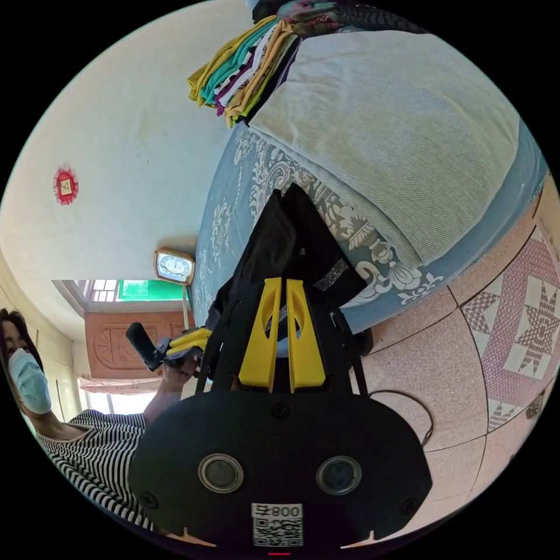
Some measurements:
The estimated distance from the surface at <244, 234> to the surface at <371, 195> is 32.5 cm.
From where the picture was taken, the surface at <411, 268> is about 8.8 cm away.
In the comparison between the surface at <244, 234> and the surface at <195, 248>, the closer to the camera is the surface at <244, 234>.
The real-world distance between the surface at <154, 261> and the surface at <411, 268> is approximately 143.3 cm.
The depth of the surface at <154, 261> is 104.9 cm.
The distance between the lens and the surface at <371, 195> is 9.9 cm.
